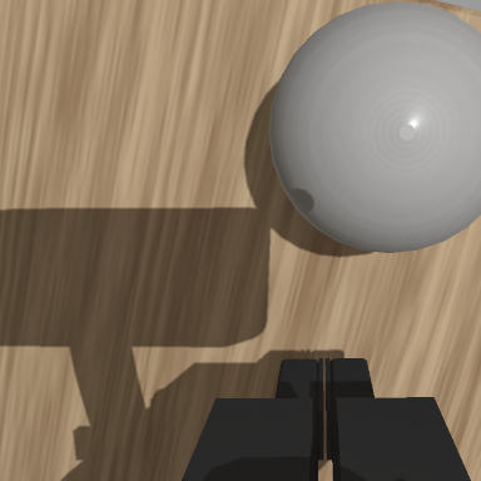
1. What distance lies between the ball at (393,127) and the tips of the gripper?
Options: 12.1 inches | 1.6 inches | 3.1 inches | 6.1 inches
3.1 inches
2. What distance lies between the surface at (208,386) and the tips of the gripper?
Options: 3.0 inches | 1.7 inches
1.7 inches
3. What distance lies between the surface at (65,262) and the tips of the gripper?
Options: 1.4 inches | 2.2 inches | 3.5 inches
3.5 inches
